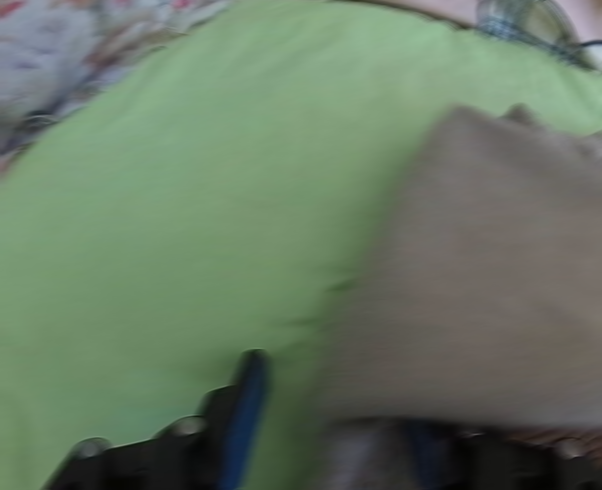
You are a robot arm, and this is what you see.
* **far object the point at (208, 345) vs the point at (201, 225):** point at (201, 225)
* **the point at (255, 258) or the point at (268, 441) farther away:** point at (255, 258)
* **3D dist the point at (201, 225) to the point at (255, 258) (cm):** 3.3
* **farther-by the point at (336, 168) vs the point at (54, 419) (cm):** 6.9
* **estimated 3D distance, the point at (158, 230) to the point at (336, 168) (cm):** 9.4
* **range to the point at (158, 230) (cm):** 16.0
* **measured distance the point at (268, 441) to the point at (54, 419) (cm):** 9.3
